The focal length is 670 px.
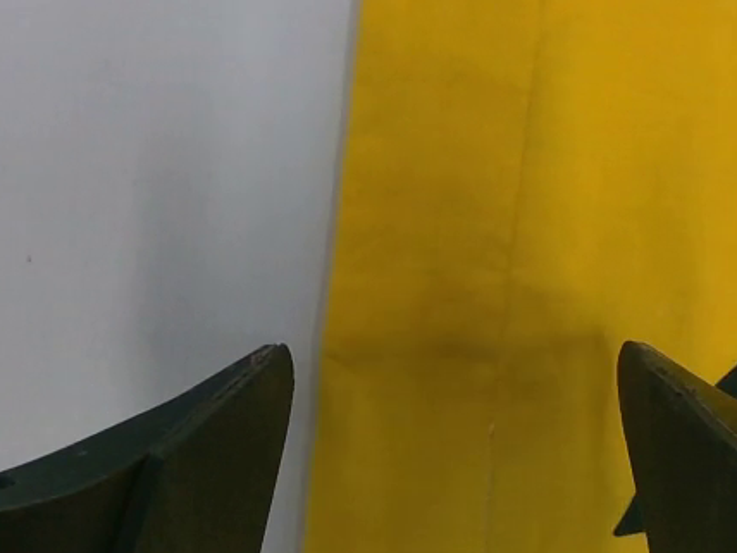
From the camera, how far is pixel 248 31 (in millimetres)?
169

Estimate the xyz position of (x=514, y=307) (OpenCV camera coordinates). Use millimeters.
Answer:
(34, 7, 156)

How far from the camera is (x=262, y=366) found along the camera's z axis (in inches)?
5.24

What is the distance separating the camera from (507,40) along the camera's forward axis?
16.3cm

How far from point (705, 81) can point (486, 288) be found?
76 millimetres

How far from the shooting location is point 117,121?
16.8 centimetres

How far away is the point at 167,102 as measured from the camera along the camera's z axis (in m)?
0.17

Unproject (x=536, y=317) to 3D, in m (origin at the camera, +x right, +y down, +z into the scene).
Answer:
(0.040, 0.010, 0.155)

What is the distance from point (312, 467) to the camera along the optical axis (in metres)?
0.15

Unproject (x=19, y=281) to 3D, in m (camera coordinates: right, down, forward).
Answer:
(-0.080, 0.001, 0.166)

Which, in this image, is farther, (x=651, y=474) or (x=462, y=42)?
(x=462, y=42)

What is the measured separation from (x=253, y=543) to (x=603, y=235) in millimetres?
102

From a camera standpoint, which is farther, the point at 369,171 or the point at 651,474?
the point at 369,171

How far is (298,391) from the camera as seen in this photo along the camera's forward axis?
0.16m

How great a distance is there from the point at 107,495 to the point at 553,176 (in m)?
0.12

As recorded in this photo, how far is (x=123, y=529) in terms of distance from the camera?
8.0 cm

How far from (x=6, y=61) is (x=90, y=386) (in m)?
0.08

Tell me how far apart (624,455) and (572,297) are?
0.127 ft

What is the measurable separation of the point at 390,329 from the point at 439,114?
0.05m

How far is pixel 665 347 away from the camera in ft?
0.50
